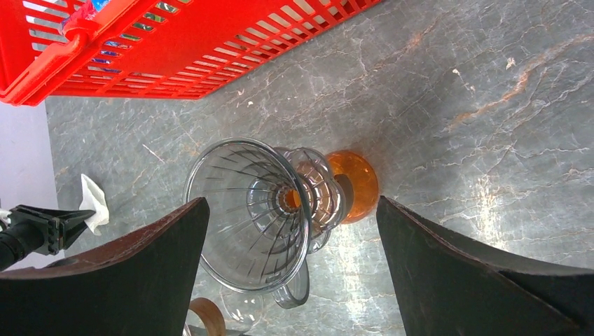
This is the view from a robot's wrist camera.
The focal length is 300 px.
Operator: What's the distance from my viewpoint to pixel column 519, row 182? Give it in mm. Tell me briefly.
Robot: 296 mm, roughly.
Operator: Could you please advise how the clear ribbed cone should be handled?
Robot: Gently, as it looks breakable
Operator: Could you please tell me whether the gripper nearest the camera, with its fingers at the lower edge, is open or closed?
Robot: It is open
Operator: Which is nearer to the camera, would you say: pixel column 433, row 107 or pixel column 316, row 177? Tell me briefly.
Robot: Pretty sure it's pixel column 316, row 177.
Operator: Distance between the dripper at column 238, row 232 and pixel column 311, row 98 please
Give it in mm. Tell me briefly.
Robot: It comes to 220 mm.
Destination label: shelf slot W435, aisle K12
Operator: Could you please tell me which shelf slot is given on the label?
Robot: W435
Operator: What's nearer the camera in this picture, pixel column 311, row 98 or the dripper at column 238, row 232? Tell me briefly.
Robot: The dripper at column 238, row 232.
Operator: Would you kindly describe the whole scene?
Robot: A clear, ribbed cone-shaped vessel with a handle stands on a grey, stone-patterned surface beneath two dark gripper fingers. A red slatted plastic basket is at the top left. At the left edge, another dark gripper is beside a small piece of white, paper-like material.
